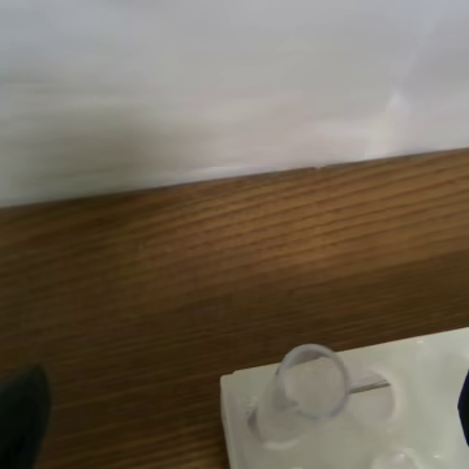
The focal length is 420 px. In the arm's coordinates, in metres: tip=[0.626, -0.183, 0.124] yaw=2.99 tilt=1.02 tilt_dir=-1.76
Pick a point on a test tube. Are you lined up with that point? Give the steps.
Test tube: pixel (305, 396)
Where the gripper would land if it went straight down: (246, 415)
Offset right in the image ≈ 0.018 m
Offset up in the image ≈ 0.006 m
Image right, in the arm's axes = (cos(yaw), sin(yaw)) = (cos(2.99), sin(2.99)) = (-0.989, 0.151)
Image up, in the arm's axes = (-sin(yaw), cos(yaw)) = (-0.151, -0.989)
Move = offset right × image right + offset up × image up = 0.018 × (-0.989, 0.151) + 0.006 × (-0.151, -0.989) = (-0.019, -0.003) m
Goal = tip + move = (0.626, -0.183) + (-0.019, -0.003) = (0.607, -0.186) m
Distance to move = √((-0.019)² + (-0.003)²) = 0.019 m
Lined up (within 0.02 m)? 0.019 < 0.02, so yes
